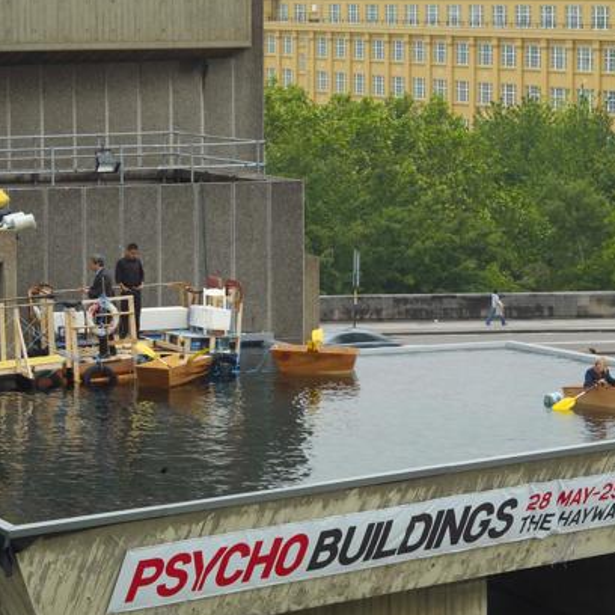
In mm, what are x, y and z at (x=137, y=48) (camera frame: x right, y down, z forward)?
(-3500, -5335, 49094)

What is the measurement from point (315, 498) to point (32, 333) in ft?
37.3

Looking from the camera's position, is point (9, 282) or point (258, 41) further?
point (258, 41)

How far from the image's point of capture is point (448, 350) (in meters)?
46.3

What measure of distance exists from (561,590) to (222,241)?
31.6 ft

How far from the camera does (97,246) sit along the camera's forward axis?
44884mm

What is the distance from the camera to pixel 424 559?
33778mm

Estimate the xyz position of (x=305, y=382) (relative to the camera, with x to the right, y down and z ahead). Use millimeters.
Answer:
(-40, 1299, 41564)

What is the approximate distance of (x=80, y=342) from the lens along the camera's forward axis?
4126cm

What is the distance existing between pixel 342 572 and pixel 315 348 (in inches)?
388

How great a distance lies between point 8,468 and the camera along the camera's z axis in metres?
33.4

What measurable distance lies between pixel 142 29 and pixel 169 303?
6.58 meters

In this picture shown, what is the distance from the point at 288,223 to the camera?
154 feet

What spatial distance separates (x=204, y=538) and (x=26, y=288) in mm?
14078

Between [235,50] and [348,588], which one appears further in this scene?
[235,50]

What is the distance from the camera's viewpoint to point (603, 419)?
3831 cm

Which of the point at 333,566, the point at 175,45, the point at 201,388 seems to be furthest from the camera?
the point at 175,45

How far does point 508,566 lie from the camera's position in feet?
115

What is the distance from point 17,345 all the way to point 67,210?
18.3 feet

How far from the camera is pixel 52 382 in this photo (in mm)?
39830

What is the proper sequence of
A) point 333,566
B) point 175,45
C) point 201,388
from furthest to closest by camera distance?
point 175,45 → point 201,388 → point 333,566

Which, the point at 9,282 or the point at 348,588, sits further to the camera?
the point at 9,282

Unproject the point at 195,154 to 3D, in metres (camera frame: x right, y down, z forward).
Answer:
(-2.39, -3.25, 50.58)
